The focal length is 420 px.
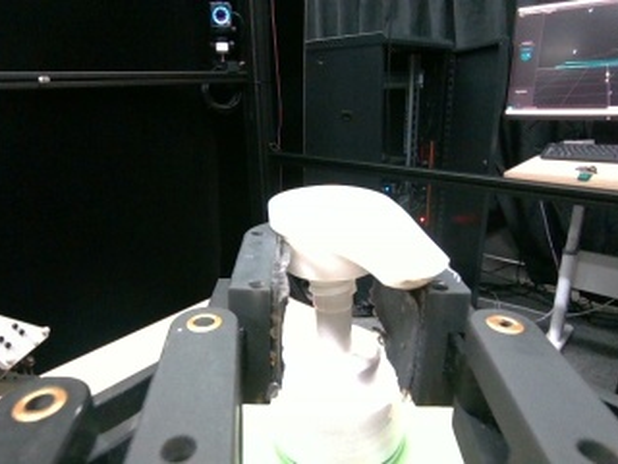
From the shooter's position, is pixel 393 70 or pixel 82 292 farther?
pixel 393 70

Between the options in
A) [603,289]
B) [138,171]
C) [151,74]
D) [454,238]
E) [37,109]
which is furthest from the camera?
[454,238]

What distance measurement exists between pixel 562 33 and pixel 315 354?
5.397 feet

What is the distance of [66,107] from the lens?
3.819 feet

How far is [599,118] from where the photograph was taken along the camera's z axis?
1.353 m

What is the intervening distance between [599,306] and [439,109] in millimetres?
1098

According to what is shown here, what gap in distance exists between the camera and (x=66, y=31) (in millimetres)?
1126

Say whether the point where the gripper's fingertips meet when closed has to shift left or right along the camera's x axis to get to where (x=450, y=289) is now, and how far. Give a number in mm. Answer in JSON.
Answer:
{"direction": "right", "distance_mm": 21}

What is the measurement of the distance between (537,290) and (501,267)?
0.726 feet

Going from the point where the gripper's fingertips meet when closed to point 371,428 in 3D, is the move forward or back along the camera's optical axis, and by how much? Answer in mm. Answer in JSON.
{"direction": "back", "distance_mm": 31}

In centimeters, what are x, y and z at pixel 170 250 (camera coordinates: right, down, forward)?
(-52.3, 6.9, 156.8)

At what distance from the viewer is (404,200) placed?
2148 millimetres

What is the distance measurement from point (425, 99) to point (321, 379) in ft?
7.112

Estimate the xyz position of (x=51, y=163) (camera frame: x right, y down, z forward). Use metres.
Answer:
(-0.737, -0.196, 1.167)

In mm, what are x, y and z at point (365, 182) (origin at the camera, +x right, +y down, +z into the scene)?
(226, -197, 1690)

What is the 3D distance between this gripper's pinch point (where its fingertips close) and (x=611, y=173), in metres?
1.334

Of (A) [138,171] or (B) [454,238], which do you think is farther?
(B) [454,238]

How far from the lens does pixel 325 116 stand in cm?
173.0

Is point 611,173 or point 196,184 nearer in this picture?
point 611,173

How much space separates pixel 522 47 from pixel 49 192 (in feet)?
5.167

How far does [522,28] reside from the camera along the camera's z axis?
1417 millimetres

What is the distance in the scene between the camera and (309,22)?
2.470m

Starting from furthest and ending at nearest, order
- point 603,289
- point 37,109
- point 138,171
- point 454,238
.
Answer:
1. point 454,238
2. point 603,289
3. point 138,171
4. point 37,109

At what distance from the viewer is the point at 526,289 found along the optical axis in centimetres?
205.5

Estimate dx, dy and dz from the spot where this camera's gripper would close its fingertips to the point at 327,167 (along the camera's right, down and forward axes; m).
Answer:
(0.057, -0.229, 1.336)

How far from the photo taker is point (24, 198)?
113.2 cm

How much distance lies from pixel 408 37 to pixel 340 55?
10.46 inches
